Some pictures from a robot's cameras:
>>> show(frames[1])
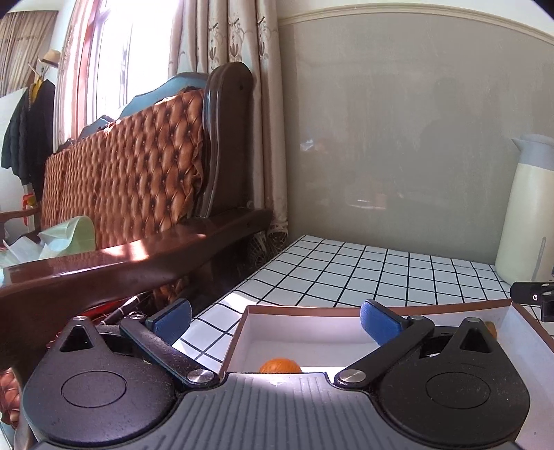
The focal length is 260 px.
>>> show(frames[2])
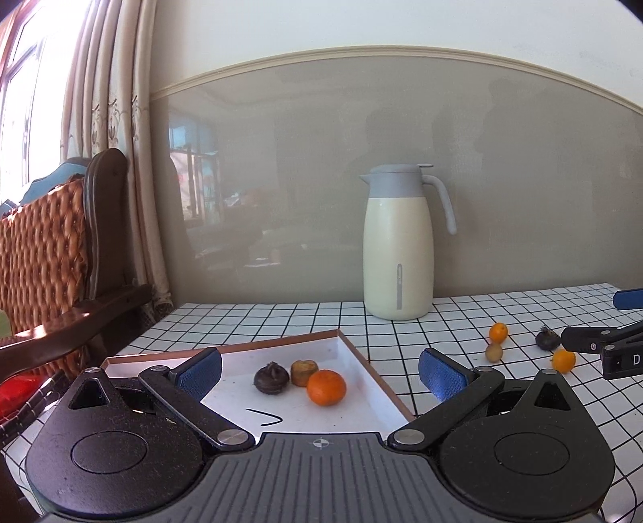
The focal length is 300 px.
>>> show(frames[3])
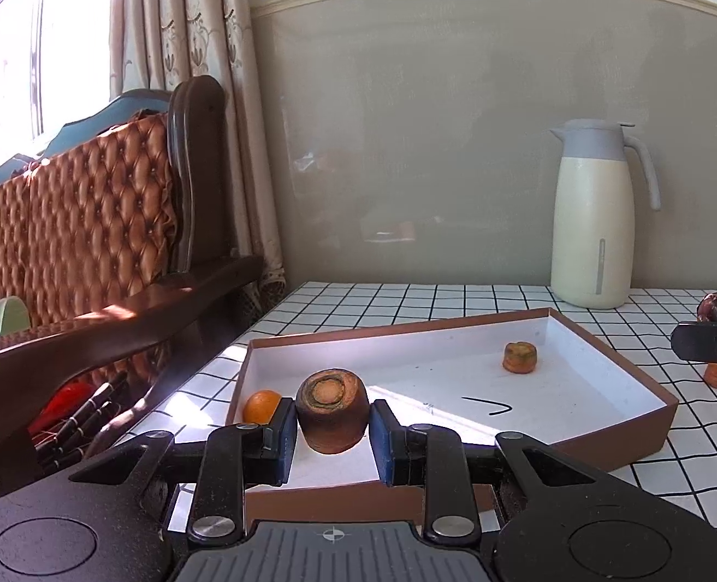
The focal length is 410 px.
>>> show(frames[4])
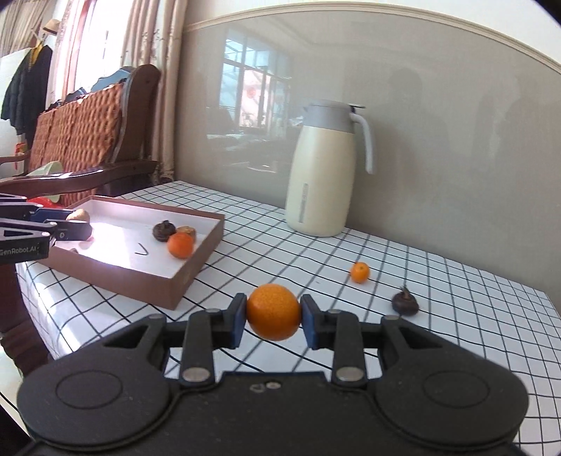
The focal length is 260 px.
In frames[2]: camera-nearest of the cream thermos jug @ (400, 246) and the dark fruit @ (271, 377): the dark fruit
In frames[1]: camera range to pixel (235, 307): 330 millimetres
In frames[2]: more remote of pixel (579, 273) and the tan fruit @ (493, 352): pixel (579, 273)
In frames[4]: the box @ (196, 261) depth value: 351 millimetres
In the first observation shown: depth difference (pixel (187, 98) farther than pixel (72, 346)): 422 millimetres
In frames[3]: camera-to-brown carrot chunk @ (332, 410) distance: 140 millimetres
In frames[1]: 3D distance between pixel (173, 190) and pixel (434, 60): 621 millimetres
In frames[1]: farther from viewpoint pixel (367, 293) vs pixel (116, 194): pixel (116, 194)
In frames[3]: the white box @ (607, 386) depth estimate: 325 millimetres
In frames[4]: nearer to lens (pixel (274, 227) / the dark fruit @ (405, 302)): the dark fruit @ (405, 302)
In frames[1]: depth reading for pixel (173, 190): 495 millimetres
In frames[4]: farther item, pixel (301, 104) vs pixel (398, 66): pixel (301, 104)
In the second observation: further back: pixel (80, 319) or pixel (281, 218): pixel (281, 218)
